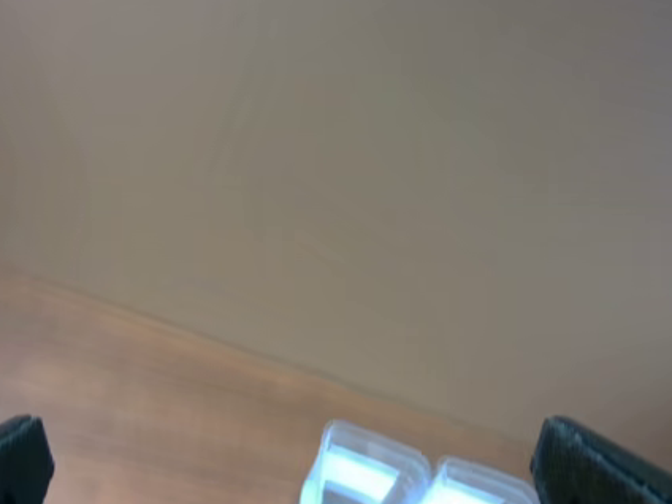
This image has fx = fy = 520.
[request] Work out how far pixel (18, 286) is from the camera's viewpoint. Tell me briefly.
[reply] It's 717 millimetres away.
[request] camera to pixel (593, 439) distance pls
Tell me briefly.
[reply] Close to 83 millimetres.
[request] Distance from camera to pixel (539, 133): does it exceed 1000 millimetres?
[reply] no
[request] Pixel (332, 113) vs pixel (297, 363): is the first one nearer the camera?
[reply] yes
